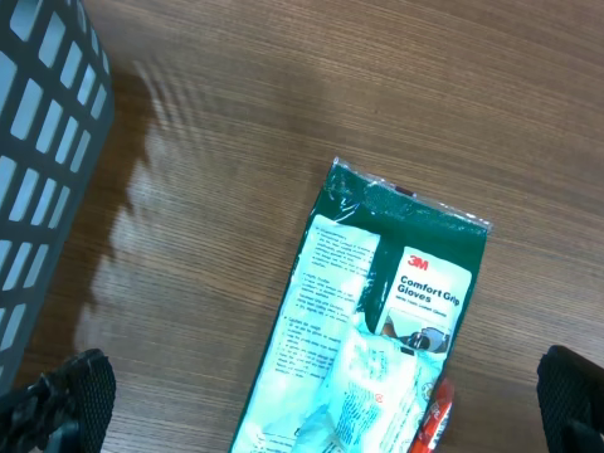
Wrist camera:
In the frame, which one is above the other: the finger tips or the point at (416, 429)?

the finger tips

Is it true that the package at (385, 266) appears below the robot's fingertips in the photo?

no

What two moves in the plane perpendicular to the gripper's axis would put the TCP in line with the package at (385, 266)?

right by 43 millimeters, down by 85 millimeters

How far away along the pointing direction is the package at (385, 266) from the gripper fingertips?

186 millimeters

